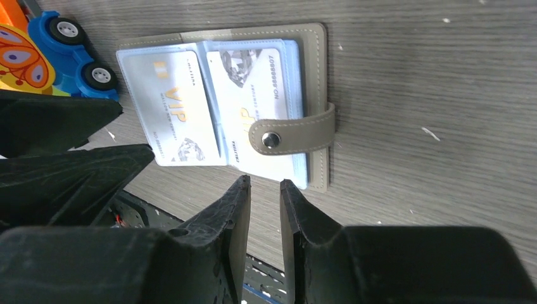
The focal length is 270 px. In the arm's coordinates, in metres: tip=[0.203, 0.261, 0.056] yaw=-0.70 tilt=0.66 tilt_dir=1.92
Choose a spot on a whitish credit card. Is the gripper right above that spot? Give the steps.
Whitish credit card: pixel (163, 75)
Where the gripper would land: (294, 156)
Offset right in the picture ≈ -0.091 m
Offset up in the picture ≈ 0.040 m
Picture right, in the arm's axes = (cos(yaw), sin(yaw)) = (cos(-0.70), sin(-0.70)) = (0.765, -0.644)
Picture up, in the arm's axes = (-sin(yaw), cos(yaw)) = (0.644, 0.765)
Move = offset right · picture right + offset up · picture up = -0.091 · (0.765, -0.644) + 0.040 · (0.644, 0.765) = (-0.044, 0.089) m
Goal = tip + move = (0.203, 0.261) + (-0.044, 0.089) = (0.159, 0.350) m
Distance to move = √((-0.044)² + 0.089²) = 0.099 m
Lined up (within 0.02 m)? 0.099 ≥ 0.02, so no
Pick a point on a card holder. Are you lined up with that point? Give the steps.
Card holder: pixel (277, 136)
Where the gripper would land: (294, 156)
Offset right in the picture ≈ 0.002 m
Offset up in the picture ≈ 0.027 m
Picture right, in the arm's axes = (cos(yaw), sin(yaw)) = (cos(-0.70), sin(-0.70)) = (0.765, -0.644)
Picture up, in the arm's axes = (-sin(yaw), cos(yaw)) = (0.644, 0.765)
Move = offset right · picture right + offset up · picture up = 0.002 · (0.765, -0.644) + 0.027 · (0.644, 0.765) = (0.019, 0.019) m
Goal = tip + move = (0.203, 0.261) + (0.019, 0.019) = (0.222, 0.280) m
Distance to move = √(0.019² + 0.019²) = 0.027 m
Lined up (within 0.02 m)? 0.027 ≥ 0.02, so no
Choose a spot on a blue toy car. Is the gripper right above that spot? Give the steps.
Blue toy car: pixel (86, 79)
Where the gripper would land: (294, 156)
Offset right in the picture ≈ -0.204 m
Offset up in the picture ≈ 0.017 m
Picture right, in the arm's axes = (cos(yaw), sin(yaw)) = (cos(-0.70), sin(-0.70)) = (0.765, -0.644)
Picture up, in the arm's axes = (-sin(yaw), cos(yaw)) = (0.644, 0.765)
Move = offset right · picture right + offset up · picture up = -0.204 · (0.765, -0.644) + 0.017 · (0.644, 0.765) = (-0.145, 0.144) m
Goal = tip + move = (0.203, 0.261) + (-0.145, 0.144) = (0.058, 0.405) m
Distance to move = √((-0.145)² + 0.144²) = 0.204 m
Lined up (within 0.02 m)? 0.204 ≥ 0.02, so no
